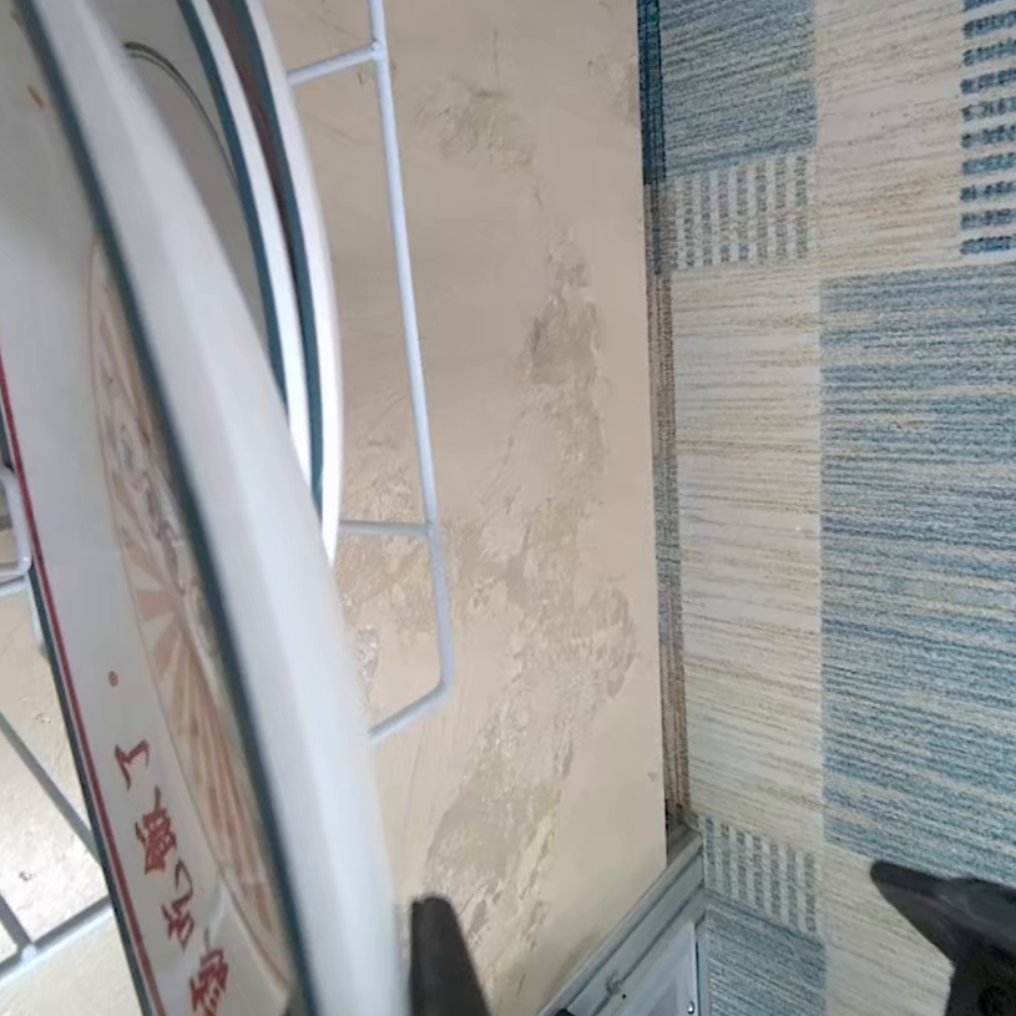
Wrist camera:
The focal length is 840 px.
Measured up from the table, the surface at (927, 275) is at one hundred sixty-seven millimetres.
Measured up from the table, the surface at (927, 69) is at one hundred sixty-six millimetres.
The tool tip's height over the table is two hundred forty millimetres.
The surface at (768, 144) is sixty-eight millimetres above the table.
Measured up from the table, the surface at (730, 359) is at thirty-eight millimetres.
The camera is three hundred four millimetres above the table.
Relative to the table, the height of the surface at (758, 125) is sixty-three millimetres.
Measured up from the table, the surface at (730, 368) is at thirty-eight millimetres.
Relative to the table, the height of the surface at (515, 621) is zero millimetres.
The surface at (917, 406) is one hundred sixty-three millimetres above the table.
